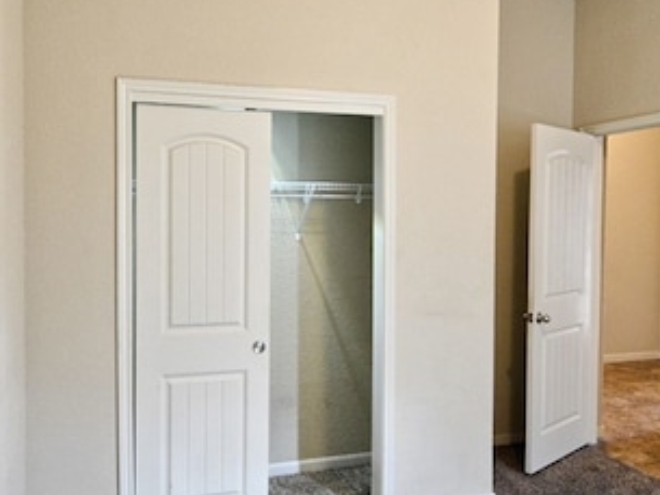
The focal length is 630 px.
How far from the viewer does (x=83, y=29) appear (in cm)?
261

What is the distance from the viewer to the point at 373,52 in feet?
10.1

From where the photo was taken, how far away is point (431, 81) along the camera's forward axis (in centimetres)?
318

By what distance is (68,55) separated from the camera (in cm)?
260

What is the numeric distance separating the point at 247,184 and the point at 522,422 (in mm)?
2669

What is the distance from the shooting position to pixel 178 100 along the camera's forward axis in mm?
2775

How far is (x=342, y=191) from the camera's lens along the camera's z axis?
3.75 metres

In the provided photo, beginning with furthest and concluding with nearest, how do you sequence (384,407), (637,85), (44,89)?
1. (637,85)
2. (384,407)
3. (44,89)

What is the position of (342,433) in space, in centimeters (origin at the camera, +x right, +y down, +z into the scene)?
(8, 112, 389)

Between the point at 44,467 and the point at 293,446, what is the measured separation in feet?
4.92

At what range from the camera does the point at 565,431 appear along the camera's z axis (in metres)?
4.05

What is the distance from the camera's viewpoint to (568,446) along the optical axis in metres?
4.09

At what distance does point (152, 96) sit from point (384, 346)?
1.62 meters

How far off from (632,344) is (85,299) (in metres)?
5.90

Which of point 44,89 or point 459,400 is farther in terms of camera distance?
point 459,400

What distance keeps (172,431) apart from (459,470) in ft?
4.95

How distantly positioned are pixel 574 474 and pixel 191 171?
286cm

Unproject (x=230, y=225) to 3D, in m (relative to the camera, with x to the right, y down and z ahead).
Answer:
(-0.46, -0.10, 2.93)

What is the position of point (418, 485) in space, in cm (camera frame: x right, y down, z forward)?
(45, 121, 329)

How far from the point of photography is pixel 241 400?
3017 mm

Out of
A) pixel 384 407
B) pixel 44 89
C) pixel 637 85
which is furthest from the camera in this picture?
pixel 637 85

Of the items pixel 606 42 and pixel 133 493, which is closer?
pixel 133 493

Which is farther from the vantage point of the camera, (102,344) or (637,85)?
(637,85)
